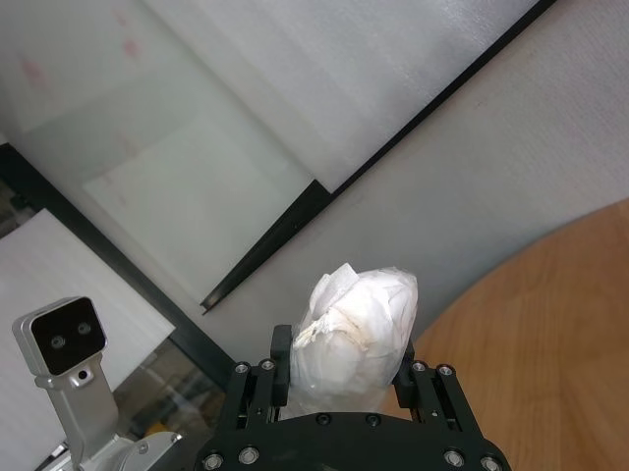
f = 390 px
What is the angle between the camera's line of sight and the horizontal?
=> 4°
